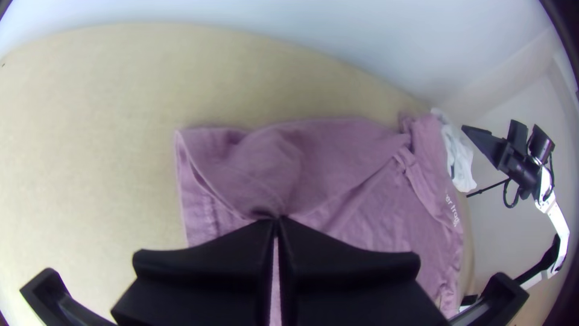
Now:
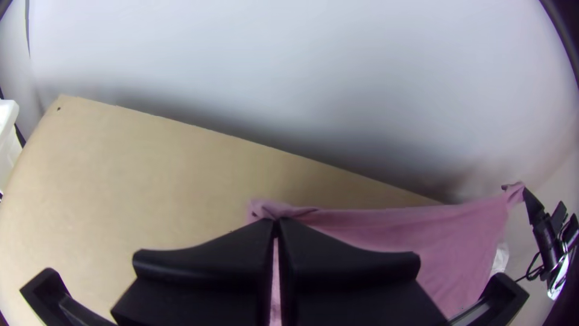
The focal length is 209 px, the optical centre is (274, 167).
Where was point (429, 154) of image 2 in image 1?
[363, 38]
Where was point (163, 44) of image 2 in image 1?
out of view
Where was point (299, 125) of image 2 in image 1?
[218, 17]
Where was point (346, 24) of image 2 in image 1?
out of view
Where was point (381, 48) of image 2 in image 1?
out of view
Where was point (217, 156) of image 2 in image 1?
[131, 36]
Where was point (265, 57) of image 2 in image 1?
out of view
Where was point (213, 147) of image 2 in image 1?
[128, 32]
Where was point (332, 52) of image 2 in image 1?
out of view
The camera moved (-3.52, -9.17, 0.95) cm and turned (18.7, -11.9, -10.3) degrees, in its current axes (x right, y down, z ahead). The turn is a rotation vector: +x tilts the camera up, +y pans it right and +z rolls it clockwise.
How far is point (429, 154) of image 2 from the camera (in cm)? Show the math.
Match in image 1: (363, 38)
Lens distortion: too large to triangulate
Depth ≈ 39.2 cm
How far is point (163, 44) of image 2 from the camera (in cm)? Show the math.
Match in image 1: out of view, so can't triangulate
Depth ≈ 23.8 cm
